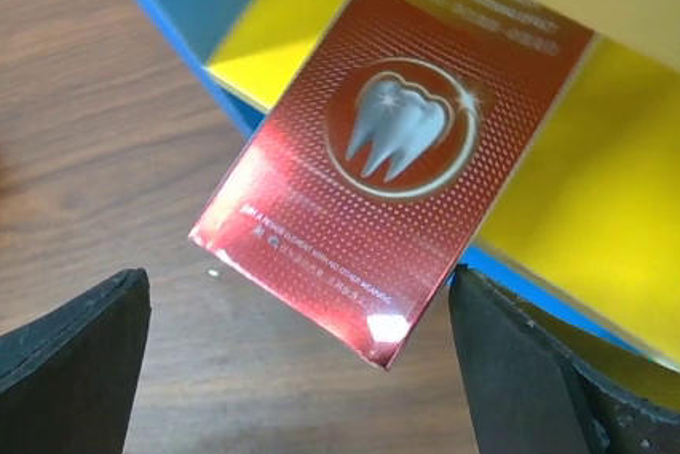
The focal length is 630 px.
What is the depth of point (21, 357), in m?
0.091
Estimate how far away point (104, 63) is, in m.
0.373
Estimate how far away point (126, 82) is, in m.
0.367
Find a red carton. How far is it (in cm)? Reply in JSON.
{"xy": [363, 187], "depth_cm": 14.6}
